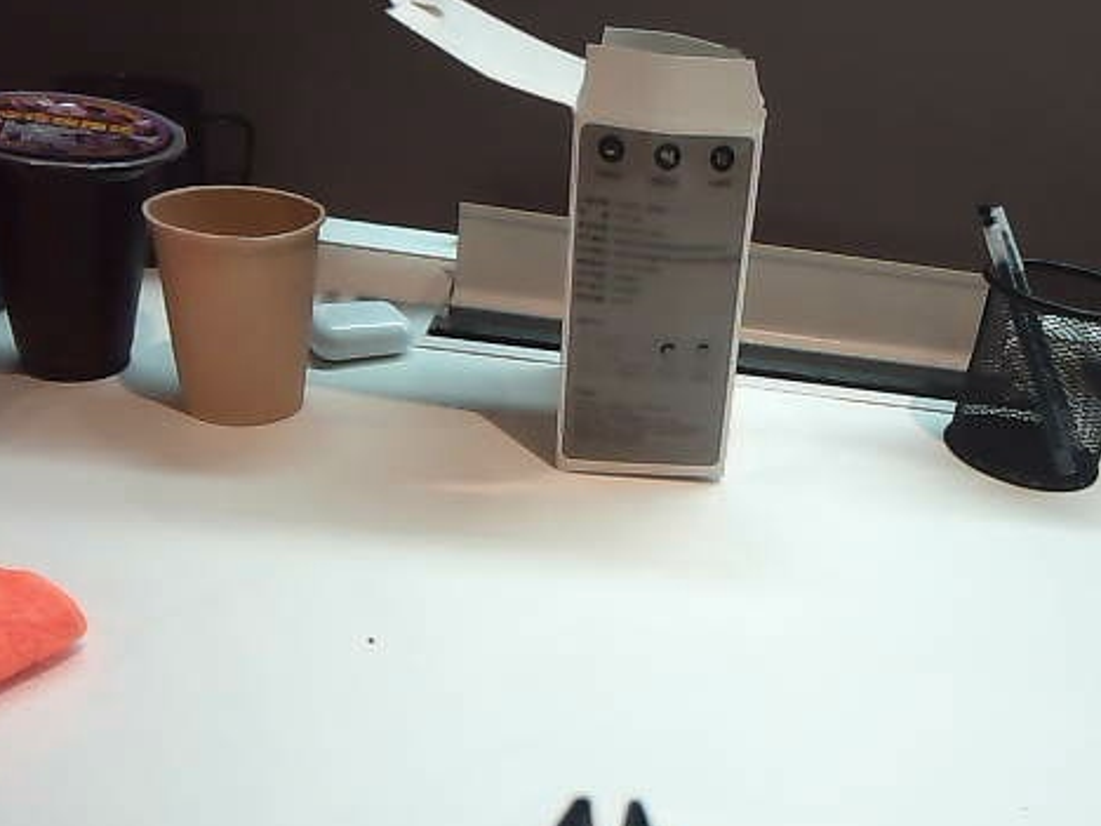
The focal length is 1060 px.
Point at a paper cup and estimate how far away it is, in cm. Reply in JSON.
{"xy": [234, 300], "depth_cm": 45.7}
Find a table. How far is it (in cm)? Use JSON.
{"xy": [878, 740], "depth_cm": 36.2}
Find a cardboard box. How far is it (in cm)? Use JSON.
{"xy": [662, 283], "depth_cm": 45.8}
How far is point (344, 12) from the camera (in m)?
0.653
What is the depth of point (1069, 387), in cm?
54.3
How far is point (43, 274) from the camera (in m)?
0.469
